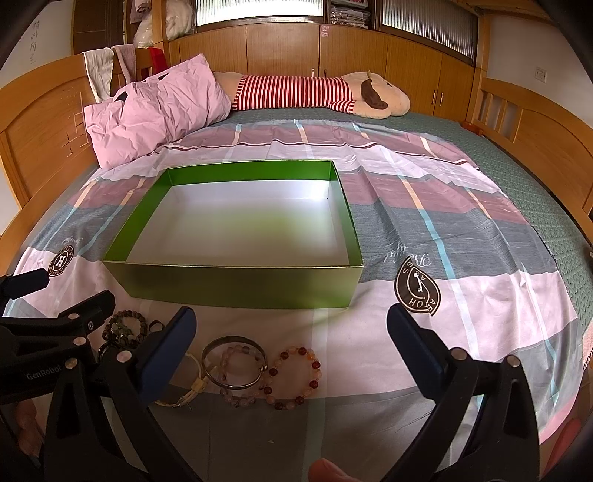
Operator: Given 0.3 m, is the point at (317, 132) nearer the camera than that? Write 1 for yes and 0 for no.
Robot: 0
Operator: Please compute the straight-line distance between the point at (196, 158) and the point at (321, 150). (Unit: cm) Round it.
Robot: distance from the point at (196, 158) to the point at (321, 150) is roughly 32 cm
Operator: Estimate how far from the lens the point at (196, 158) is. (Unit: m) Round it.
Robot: The distance between the lens and the point at (196, 158) is 0.52 m.
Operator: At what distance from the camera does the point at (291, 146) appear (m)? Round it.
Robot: The point at (291, 146) appears at a camera distance of 0.56 m.
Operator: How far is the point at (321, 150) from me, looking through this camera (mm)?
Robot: The point at (321, 150) sits 537 mm from the camera.
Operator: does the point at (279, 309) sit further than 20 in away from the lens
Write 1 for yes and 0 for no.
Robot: 0
